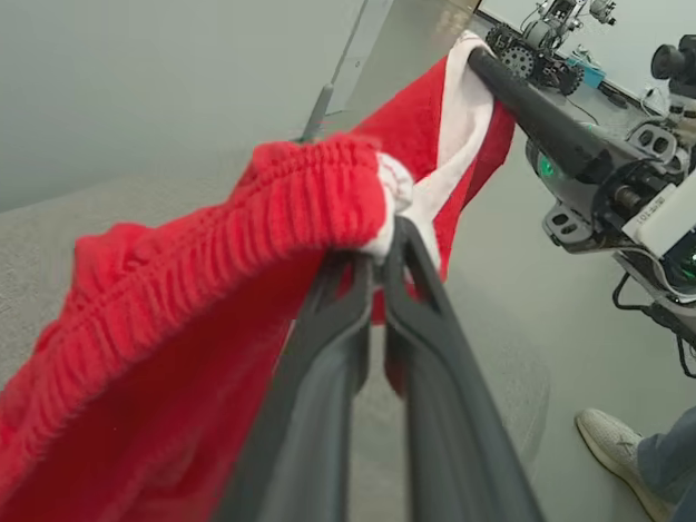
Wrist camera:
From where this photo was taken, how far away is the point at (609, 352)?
Roughly 54.4 inches.

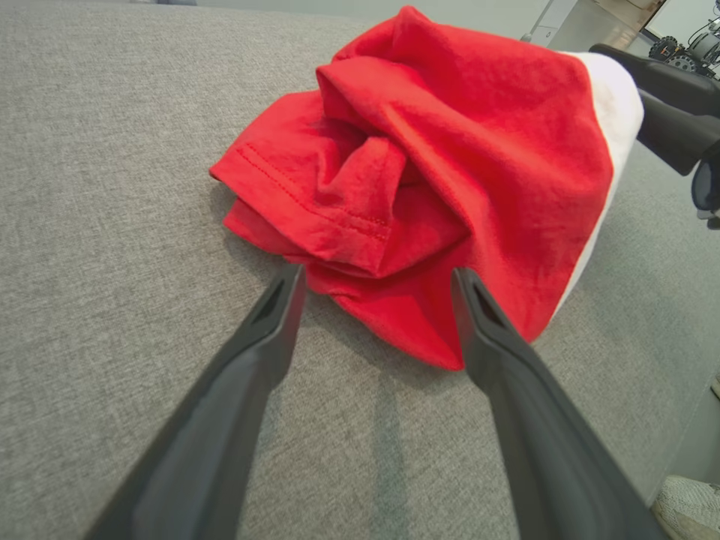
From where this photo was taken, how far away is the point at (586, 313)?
Roughly 8.4 inches.

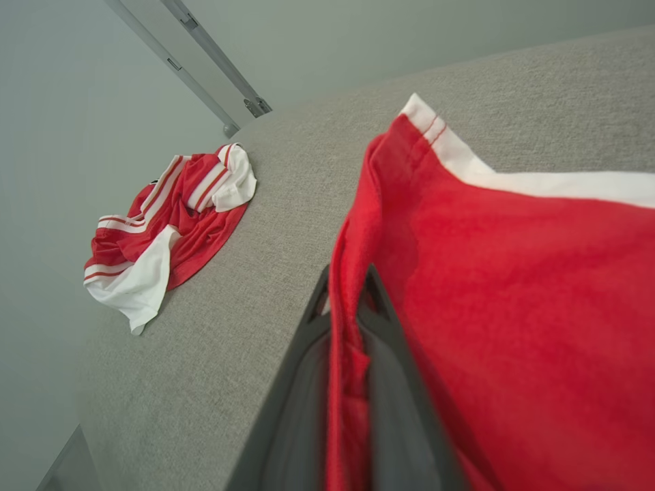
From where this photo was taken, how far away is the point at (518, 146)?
Roughly 7.5 inches.

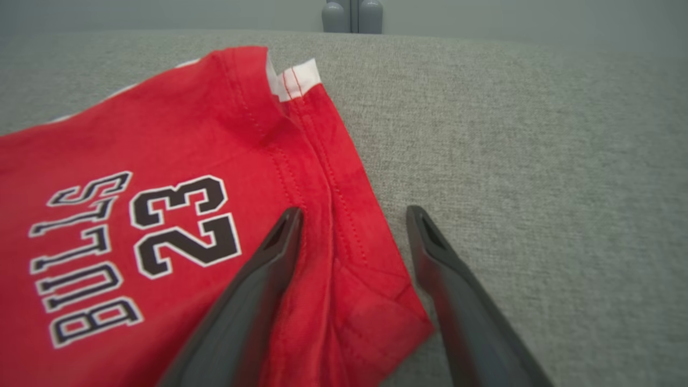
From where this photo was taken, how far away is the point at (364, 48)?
Roughly 5.9 inches.

